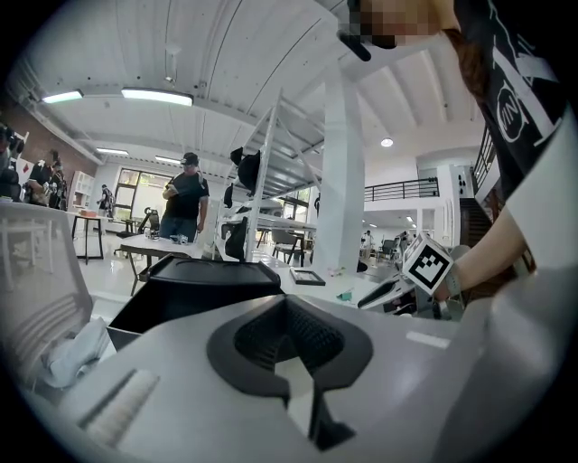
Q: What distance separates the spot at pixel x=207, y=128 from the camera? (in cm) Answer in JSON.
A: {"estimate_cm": 235.1}
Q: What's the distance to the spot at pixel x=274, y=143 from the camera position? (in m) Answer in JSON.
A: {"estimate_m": 1.329}
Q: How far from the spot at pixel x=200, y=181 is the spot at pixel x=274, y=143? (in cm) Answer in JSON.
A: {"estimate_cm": 104.0}
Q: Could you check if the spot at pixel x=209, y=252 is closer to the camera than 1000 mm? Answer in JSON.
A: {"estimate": false}
